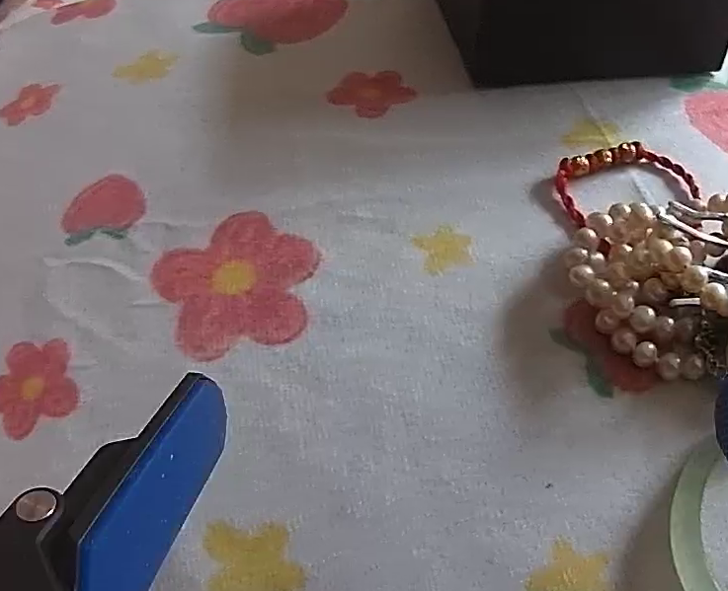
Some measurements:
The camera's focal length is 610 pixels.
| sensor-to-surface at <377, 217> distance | 20.0 cm |
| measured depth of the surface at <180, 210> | 20.9 cm |
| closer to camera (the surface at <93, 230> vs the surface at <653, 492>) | the surface at <653, 492> |
